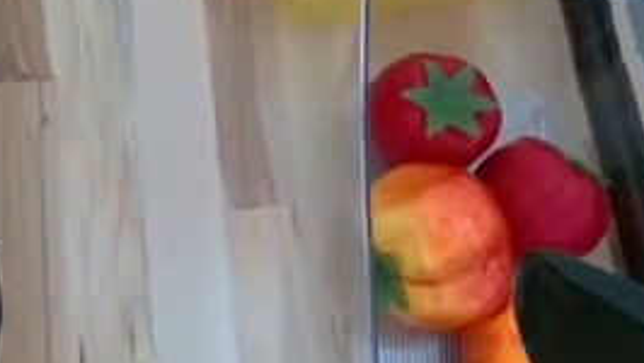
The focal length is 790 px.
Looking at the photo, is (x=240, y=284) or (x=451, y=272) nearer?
(x=451, y=272)

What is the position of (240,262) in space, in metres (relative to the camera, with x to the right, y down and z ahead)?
(-0.045, 0.044, 0.426)

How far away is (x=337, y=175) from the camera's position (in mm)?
454

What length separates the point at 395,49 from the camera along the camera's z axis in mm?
487

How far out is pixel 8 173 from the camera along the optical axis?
411mm

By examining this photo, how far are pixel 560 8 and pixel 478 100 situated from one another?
0.146m

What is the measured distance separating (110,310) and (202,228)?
67mm

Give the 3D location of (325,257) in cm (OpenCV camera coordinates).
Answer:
(0.0, 4.2, 43.8)

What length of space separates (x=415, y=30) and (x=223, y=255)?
18.6cm

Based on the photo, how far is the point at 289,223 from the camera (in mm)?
439

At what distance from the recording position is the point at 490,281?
0.377 meters

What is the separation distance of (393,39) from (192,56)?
124mm

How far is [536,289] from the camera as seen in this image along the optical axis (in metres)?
0.108

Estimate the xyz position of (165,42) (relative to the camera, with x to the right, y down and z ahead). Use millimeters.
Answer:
(-93, -83, 455)

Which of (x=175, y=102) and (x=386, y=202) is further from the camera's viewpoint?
(x=175, y=102)

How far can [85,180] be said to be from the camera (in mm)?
419

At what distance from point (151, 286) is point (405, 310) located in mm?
132

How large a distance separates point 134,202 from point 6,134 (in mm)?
83

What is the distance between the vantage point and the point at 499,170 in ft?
1.366

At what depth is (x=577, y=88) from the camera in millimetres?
505

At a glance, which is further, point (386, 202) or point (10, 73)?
point (10, 73)
